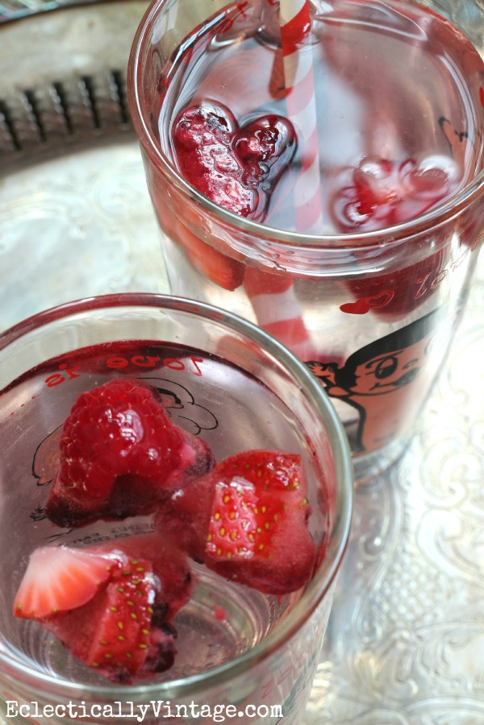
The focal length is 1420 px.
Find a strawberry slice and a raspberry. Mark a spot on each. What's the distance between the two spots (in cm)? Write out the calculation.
Strawberry slice: pixel (118, 606), depth ≈ 28.1 cm
Raspberry: pixel (121, 456), depth ≈ 28.8 cm
Difference across the image ≈ 2.9 cm
Depth difference = 28.8 - 28.1 = 0.7 cm
Straight-line distance = √(difference across the image² + depth difference²) = √(2.9² + 0.7²) = 3.0 cm
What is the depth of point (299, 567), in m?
0.280
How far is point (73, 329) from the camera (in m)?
0.303
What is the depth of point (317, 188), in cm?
34.7
